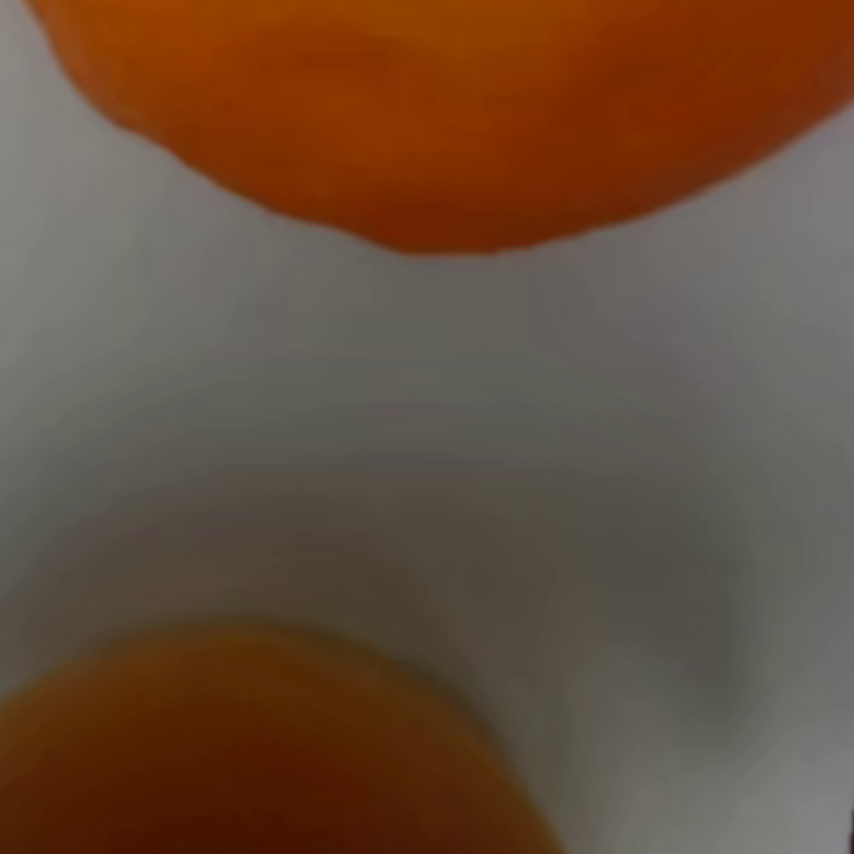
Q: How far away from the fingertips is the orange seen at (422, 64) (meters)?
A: 0.066
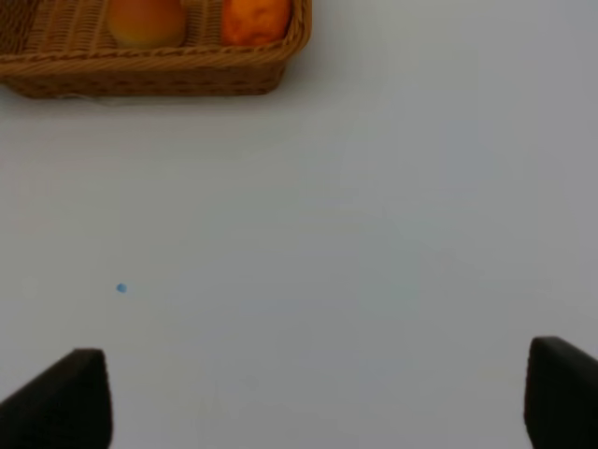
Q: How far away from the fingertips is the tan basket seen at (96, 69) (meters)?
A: 0.377
